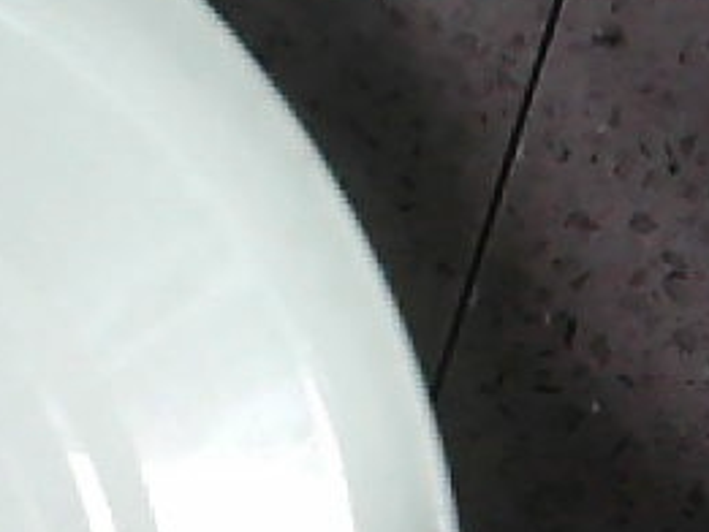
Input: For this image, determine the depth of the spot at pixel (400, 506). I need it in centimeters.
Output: The camera is 13.9 centimeters from the spot at pixel (400, 506).
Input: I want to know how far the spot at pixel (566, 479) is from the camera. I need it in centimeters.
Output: Looks like 14.8 centimeters.
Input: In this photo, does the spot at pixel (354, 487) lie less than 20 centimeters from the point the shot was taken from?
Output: Yes
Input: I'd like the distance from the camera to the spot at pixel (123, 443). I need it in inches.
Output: That's 6.0 inches.
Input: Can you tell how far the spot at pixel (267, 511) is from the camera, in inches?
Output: About 5.8 inches.
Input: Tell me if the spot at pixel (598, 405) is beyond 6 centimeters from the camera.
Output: Yes
